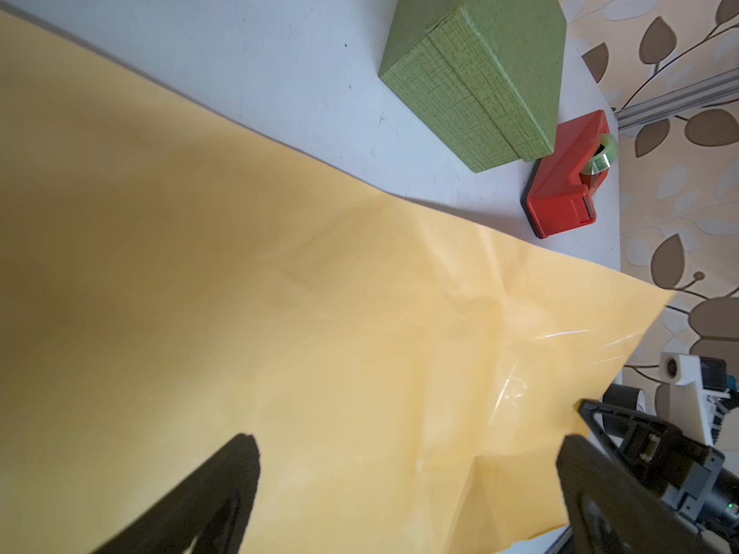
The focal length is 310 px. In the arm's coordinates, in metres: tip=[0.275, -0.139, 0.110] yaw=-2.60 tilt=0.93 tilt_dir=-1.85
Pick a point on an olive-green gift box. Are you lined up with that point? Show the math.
Olive-green gift box: at (477, 72)
Where the gripper would land if lowered vertically: (275, 396)
Error right in the image: about 0.092 m
Error up in the image: about 0.185 m
Image right, in the arm's axes = (cos(yaw), sin(yaw)) = (cos(-2.60), sin(-2.60)) = (-0.857, -0.516)
Image up, in the arm's axes = (-sin(yaw), cos(yaw)) = (0.516, -0.857)
Move = error right * image right + error up * image up = 0.092 * (-0.857, -0.516) + 0.185 * (0.516, -0.857) = (0.017, -0.206) m
Goal = tip + move = (0.275, -0.139) + (0.017, -0.206) = (0.292, -0.345) m
Distance to move = sqrt(0.017^2 + (-0.206)^2) = 0.207 m
Lined up (within 0.02 m)? 0.207 >= 0.02, so no
